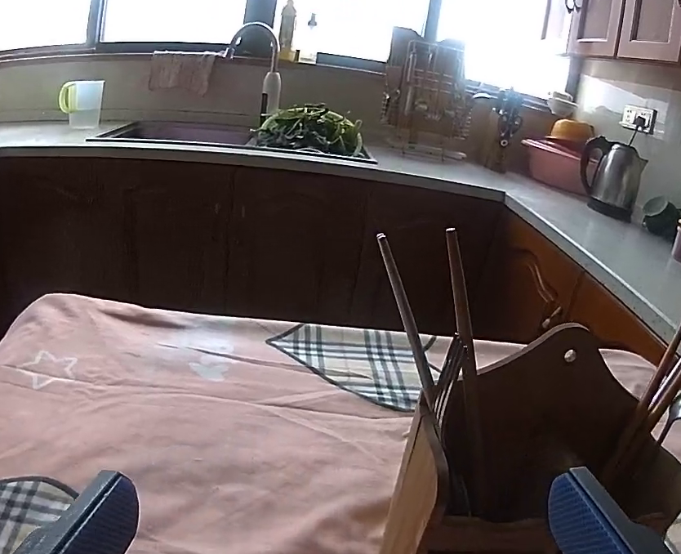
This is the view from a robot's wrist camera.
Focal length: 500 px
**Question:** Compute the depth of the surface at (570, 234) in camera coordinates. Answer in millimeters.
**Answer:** around 987 millimeters

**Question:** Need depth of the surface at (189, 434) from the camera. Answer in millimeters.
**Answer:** around 369 millimeters

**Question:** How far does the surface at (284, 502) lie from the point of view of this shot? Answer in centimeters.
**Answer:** around 31.9 centimeters

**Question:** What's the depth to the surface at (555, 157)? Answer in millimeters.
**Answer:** around 1523 millimeters

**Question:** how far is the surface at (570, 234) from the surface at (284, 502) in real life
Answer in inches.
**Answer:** around 34.8 inches

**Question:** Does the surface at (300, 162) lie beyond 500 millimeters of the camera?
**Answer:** yes

